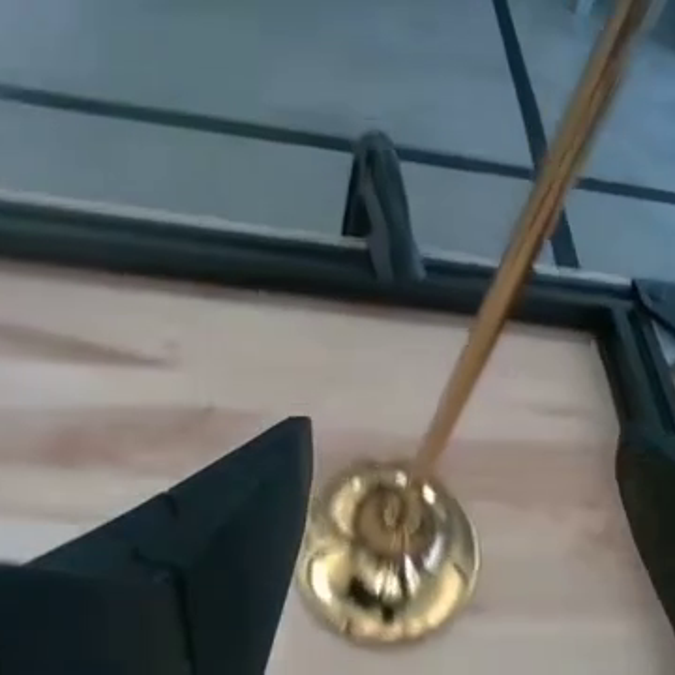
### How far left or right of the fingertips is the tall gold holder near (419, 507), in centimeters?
Left by 0.7 cm.

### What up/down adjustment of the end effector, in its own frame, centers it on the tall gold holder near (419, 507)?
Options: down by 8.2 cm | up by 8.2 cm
down by 8.2 cm

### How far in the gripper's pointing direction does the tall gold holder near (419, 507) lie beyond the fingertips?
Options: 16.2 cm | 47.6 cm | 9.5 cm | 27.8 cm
9.5 cm

